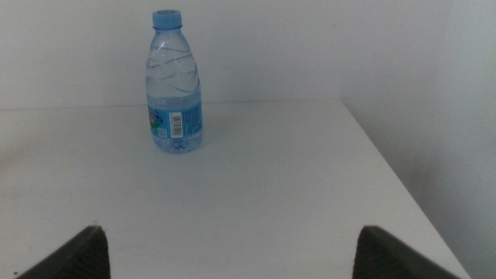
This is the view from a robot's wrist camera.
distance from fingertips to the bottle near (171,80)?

36.4 cm

